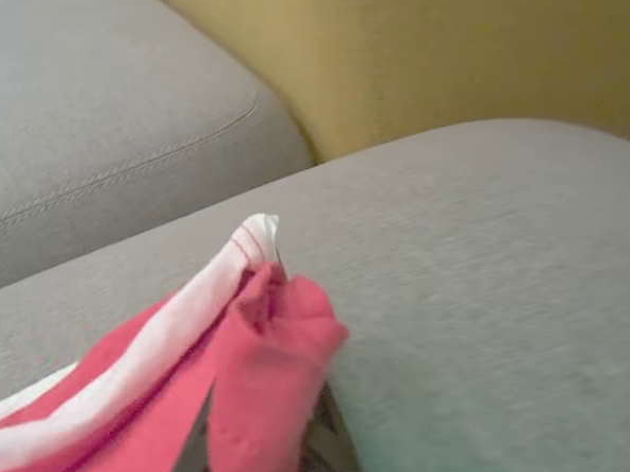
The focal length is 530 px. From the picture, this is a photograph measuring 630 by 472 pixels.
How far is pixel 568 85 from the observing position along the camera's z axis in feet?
1.53

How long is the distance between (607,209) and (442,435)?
144 millimetres

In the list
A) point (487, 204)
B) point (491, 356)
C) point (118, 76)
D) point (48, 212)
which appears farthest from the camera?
point (118, 76)

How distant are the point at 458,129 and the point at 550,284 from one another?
0.533 feet

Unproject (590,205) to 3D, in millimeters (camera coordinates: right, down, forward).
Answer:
(122, -13, 249)

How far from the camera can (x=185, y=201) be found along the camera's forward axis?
1.457 ft

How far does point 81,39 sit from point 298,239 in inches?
19.67

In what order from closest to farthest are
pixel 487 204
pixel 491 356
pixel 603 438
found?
pixel 603 438, pixel 491 356, pixel 487 204

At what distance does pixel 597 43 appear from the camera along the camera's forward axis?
17.90 inches

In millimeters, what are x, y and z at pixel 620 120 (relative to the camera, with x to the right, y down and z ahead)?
(275, -102, 517)

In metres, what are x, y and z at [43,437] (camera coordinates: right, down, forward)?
(-0.071, 0.052, 0.125)

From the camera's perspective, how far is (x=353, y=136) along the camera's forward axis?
46.0 centimetres

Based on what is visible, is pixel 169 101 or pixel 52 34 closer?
pixel 169 101

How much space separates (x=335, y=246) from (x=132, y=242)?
0.12 meters

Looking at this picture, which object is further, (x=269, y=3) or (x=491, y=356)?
(x=269, y=3)

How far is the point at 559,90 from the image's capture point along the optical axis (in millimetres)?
465

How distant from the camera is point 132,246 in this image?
28.0 cm

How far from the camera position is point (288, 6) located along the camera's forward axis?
1.501ft

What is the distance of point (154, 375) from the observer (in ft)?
0.44

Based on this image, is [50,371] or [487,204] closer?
[50,371]

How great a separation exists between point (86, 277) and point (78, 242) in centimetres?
17.3

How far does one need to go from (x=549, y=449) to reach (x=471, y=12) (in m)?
0.33

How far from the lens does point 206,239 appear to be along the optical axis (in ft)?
0.88
